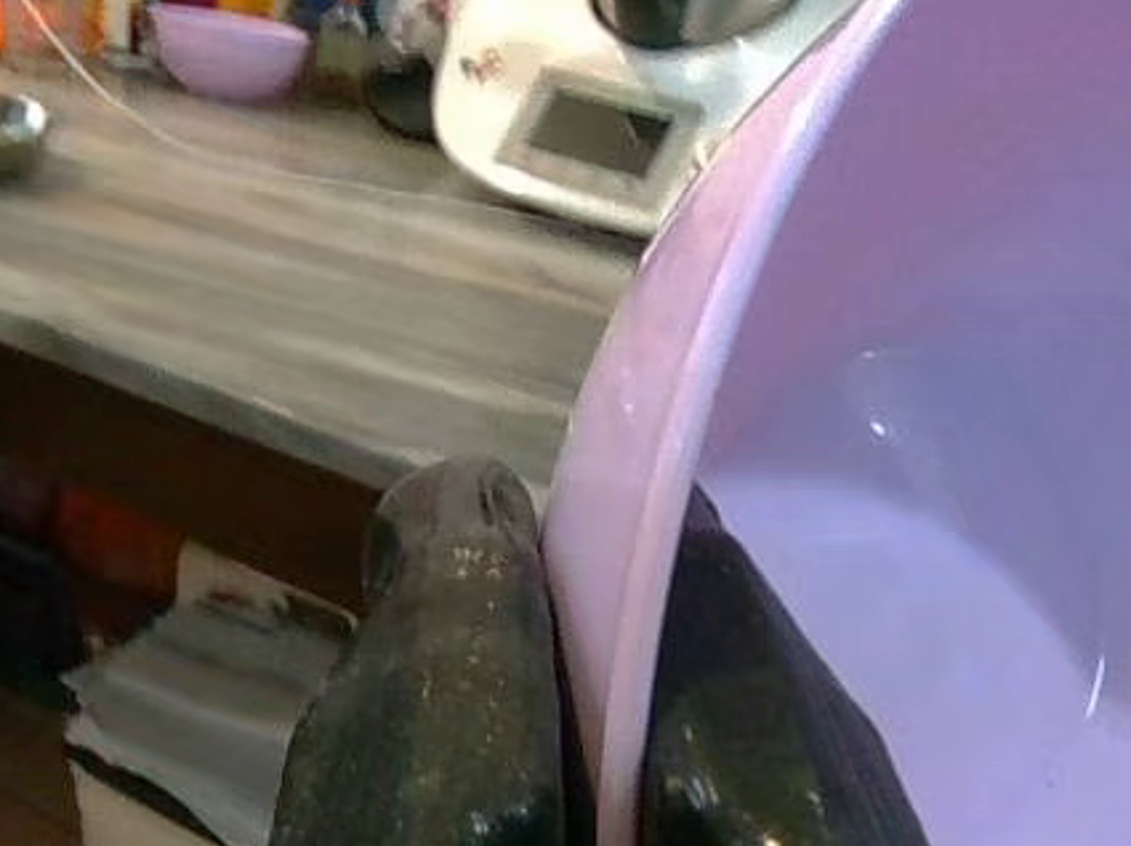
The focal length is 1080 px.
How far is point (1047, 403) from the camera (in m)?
0.133
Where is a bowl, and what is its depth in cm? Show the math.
Position in the image: (222, 51)
Edges: (157, 44), (299, 67)
Apparent size = √((299 − 157)² + (67 − 44)²) = 144 px
Actual size ≈ 12.3 cm
Depth = focal length × actual size ÷ apparent size = 1080 × 12.3 ÷ 144 = 92.2 cm
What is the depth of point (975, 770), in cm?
13.4
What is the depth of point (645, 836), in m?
0.062
